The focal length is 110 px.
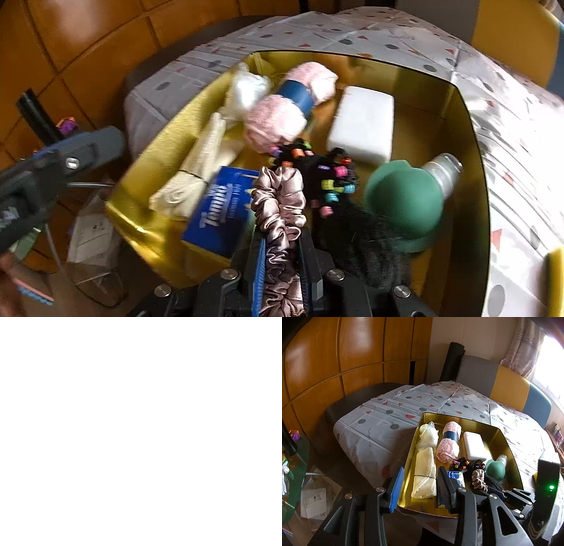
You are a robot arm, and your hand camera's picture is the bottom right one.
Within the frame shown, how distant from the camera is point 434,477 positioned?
200mm

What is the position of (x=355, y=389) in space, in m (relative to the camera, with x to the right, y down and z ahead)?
(-0.468, -0.366, 0.620)

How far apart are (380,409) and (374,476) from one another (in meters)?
0.29

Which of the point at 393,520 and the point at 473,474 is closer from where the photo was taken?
the point at 473,474

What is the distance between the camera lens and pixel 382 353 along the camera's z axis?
24.63 inches

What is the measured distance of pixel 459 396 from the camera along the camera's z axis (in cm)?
57.0

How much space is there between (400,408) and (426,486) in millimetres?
339

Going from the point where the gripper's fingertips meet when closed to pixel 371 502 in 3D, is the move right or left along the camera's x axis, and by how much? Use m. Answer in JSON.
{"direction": "left", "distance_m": 0.033}

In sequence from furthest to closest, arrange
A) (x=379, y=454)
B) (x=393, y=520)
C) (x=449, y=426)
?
(x=393, y=520)
(x=449, y=426)
(x=379, y=454)

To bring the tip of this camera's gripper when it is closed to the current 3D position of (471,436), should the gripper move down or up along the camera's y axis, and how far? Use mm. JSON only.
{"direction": "up", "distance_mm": 46}

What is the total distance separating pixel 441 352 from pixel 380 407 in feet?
4.05

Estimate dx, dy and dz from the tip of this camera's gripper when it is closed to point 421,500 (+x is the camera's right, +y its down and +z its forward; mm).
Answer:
(2, 82, 57)

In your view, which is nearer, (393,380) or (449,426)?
(449,426)

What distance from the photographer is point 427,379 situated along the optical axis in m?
1.37

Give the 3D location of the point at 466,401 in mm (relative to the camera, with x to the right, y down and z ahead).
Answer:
(255, -212, 537)

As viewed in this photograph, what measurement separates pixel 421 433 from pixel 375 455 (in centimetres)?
13.1

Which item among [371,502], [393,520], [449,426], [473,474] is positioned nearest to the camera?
[371,502]

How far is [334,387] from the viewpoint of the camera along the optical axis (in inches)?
18.11

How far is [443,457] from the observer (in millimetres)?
247

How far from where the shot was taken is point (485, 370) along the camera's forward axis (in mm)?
725

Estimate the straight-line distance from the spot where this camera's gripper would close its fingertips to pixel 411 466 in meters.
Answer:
0.11

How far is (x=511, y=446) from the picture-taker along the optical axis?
12.58 inches

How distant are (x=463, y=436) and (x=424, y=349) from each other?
1.32 metres

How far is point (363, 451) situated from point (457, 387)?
0.78 meters

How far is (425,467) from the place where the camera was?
0.692 feet

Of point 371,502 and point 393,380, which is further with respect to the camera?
point 393,380

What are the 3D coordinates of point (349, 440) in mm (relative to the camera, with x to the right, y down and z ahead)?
(-222, 0, 288)
